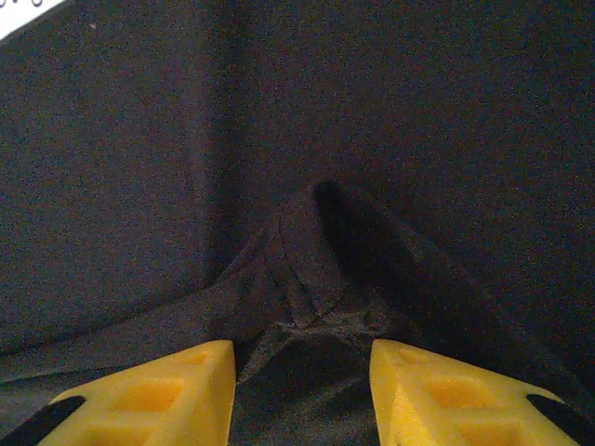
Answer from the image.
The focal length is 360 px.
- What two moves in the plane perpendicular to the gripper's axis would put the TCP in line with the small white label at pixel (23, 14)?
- left by 8.1 cm, up by 8.0 cm
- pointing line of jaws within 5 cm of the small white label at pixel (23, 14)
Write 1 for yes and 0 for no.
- 0
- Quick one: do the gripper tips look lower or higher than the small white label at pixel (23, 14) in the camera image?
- lower
